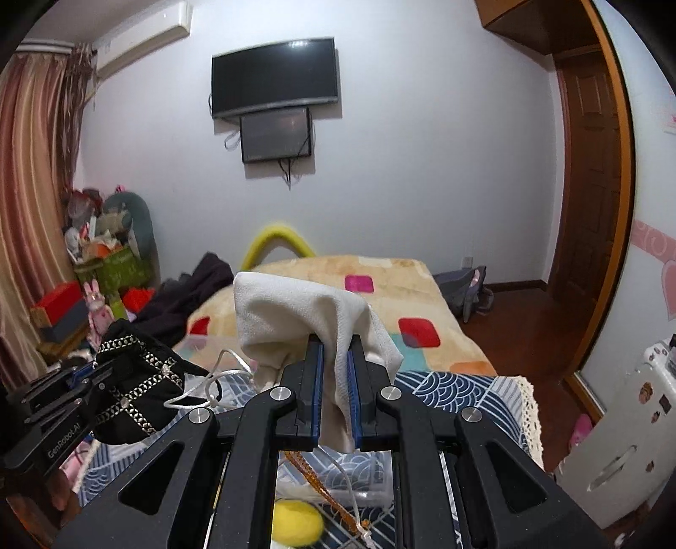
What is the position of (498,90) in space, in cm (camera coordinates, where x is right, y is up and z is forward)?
(111.4, 126.8, 111.2)

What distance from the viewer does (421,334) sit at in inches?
21.96

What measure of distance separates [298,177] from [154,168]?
3.269ft

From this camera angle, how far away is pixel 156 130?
121.6 centimetres

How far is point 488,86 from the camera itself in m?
1.111

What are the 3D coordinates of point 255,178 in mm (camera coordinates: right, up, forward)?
(-442, 597, 1408)

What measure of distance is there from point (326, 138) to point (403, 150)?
45.1cm

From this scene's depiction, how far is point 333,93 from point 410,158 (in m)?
0.588

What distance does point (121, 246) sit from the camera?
126.7 cm

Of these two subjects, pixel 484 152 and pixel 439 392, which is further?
pixel 484 152

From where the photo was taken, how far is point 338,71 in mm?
1128

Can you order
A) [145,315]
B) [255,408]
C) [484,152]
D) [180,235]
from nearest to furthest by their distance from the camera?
1. [255,408]
2. [145,315]
3. [484,152]
4. [180,235]

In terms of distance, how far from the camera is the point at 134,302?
0.932 m

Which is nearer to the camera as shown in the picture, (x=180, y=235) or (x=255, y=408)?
(x=255, y=408)

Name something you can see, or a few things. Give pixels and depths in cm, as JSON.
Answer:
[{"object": "plain cream cloth drawstring bag", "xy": [304, 313], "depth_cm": 11.7}]

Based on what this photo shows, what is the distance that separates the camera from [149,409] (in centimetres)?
13.2

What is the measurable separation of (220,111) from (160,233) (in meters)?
0.912

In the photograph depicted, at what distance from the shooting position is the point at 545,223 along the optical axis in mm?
1503
